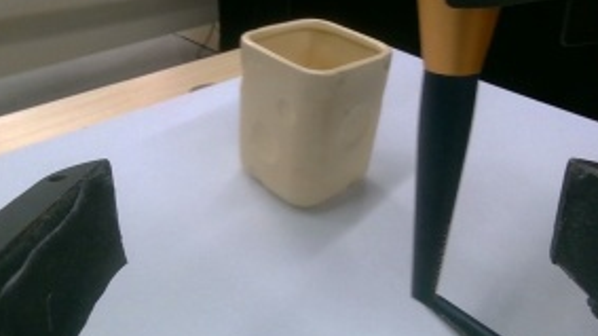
**Question:** Imagine walking toward the camera from a point far beyond both objects along its line of sight. Which would you reach second, the brush handle at (440, 178) or the beige square cup at (315, 108)?
**Answer:** the brush handle

**Question:** Cutting the photo along a vertical line between the beige square cup at (315, 108) and the brush handle at (440, 178), which half, left or right, would the beige square cup at (315, 108) end up in?
**Answer:** left

**Question:** If they were matching objects, which would take up fewer pixels in this wrist-camera shot, the brush handle at (440, 178) or the beige square cup at (315, 108)?
**Answer:** the beige square cup

**Question:** Starting at the beige square cup at (315, 108) and applying the offset to the brush handle at (440, 178) twice, on which side of the brush handle at (440, 178) do you land, right or left?
**Answer:** right

